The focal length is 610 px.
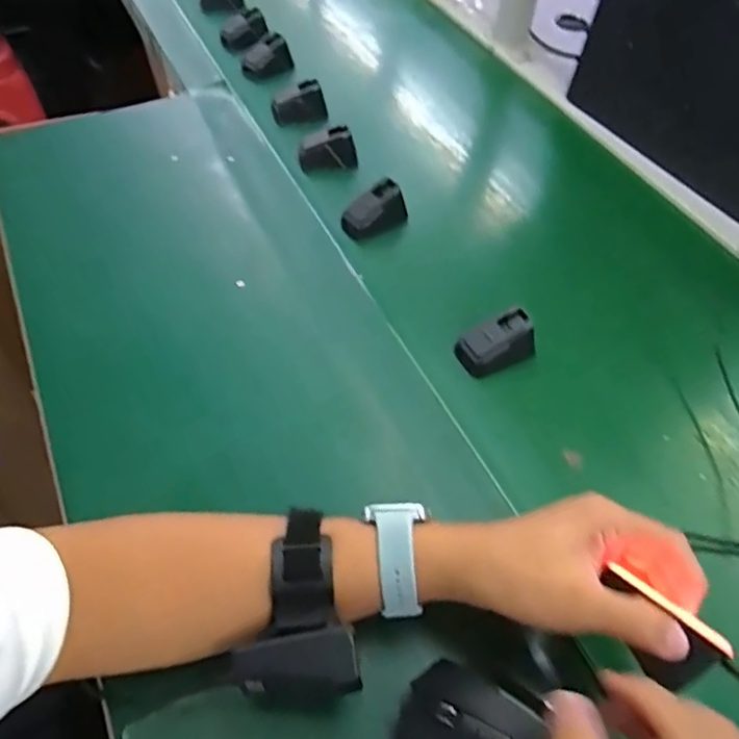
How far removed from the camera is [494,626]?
0.422 meters

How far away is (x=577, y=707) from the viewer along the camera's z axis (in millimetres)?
287

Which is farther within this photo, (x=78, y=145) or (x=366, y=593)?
(x=78, y=145)

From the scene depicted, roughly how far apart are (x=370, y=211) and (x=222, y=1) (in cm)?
54.2

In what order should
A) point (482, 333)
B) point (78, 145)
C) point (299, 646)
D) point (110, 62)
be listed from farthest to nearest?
1. point (110, 62)
2. point (78, 145)
3. point (482, 333)
4. point (299, 646)

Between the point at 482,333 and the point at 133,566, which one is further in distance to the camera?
the point at 482,333

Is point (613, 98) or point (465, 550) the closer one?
point (465, 550)

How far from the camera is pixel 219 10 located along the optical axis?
0.923 metres

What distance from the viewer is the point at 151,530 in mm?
363

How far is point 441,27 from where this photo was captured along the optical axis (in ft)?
3.428

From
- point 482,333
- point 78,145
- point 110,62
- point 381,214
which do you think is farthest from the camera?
point 110,62

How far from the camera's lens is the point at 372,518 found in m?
0.365

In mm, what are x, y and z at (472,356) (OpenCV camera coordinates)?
(89, -11, 529)

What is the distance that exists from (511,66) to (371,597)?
810mm

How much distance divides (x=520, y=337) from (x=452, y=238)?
21.42 inches

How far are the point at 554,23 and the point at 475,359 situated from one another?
2.452ft

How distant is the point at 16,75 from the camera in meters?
1.368

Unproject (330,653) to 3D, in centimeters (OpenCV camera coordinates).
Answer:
(-2.1, 15.4, 32.9)

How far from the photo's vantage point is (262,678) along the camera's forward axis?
1.081 ft

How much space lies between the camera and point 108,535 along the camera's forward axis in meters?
0.361

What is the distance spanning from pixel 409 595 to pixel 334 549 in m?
0.052

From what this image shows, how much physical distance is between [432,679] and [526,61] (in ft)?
2.778

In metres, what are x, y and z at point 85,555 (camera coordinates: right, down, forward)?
(-0.167, 0.109, 0.356)
